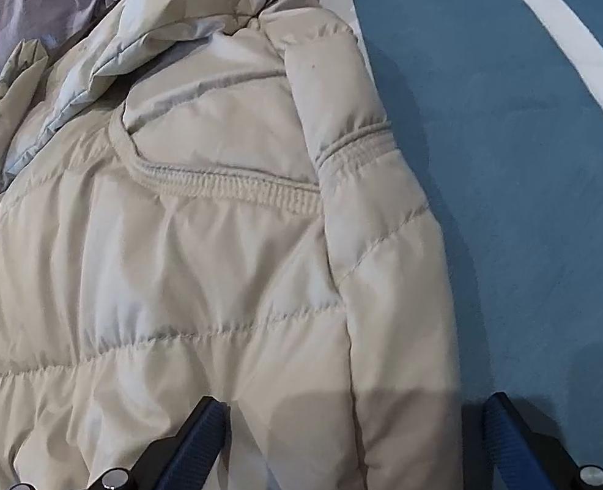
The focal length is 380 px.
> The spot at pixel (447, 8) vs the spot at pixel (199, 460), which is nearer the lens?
That's the spot at pixel (199, 460).
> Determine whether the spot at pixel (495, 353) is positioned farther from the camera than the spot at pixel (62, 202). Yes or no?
No.
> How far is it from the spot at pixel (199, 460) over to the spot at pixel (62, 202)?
Roughly 0.161 m.
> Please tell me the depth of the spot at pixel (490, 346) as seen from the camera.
The spot at pixel (490, 346) sits about 0.121 m away.
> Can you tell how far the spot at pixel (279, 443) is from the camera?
0.101 m, roughly.
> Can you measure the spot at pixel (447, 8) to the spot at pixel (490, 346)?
Looks like 0.197 m.
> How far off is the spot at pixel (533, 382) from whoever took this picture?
It's roughly 0.110 m from the lens.
